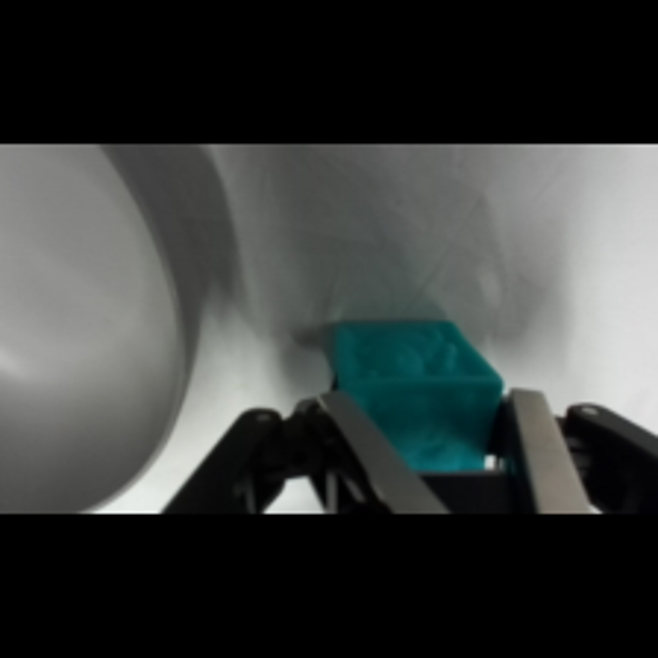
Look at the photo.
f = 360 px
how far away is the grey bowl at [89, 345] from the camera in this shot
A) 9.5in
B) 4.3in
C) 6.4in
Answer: C
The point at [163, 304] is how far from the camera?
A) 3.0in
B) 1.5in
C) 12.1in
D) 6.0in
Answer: D
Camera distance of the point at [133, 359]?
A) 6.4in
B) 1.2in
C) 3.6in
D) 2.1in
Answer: A
